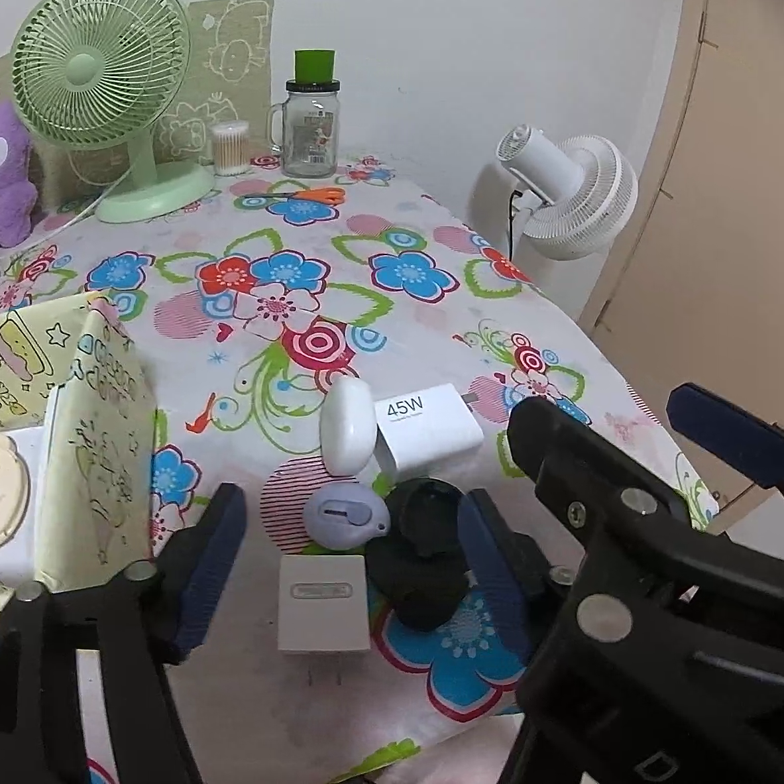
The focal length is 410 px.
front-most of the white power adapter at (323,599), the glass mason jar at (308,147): white power adapter
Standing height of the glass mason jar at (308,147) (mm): 124
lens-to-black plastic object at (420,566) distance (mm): 186
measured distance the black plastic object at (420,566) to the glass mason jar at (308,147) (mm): 509
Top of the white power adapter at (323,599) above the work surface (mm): 25
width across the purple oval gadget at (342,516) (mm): 41
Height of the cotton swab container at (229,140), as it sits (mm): 73
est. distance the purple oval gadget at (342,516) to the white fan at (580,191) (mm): 727
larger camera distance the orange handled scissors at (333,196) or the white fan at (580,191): white fan
